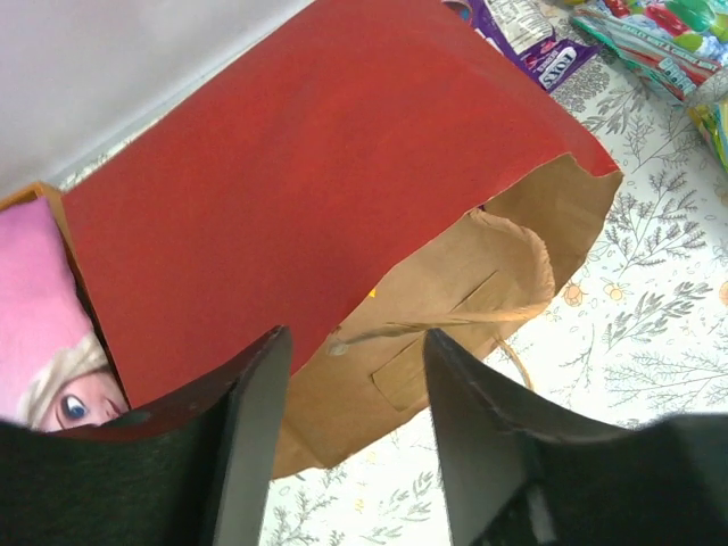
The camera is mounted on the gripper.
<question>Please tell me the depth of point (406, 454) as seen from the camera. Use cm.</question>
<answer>39.1 cm</answer>
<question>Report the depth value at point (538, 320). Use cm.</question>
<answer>40.0 cm</answer>
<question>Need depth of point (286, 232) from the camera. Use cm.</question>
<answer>23.1 cm</answer>
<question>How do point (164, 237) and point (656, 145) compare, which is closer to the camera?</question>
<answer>point (164, 237)</answer>
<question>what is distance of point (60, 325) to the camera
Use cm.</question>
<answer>33.9 cm</answer>
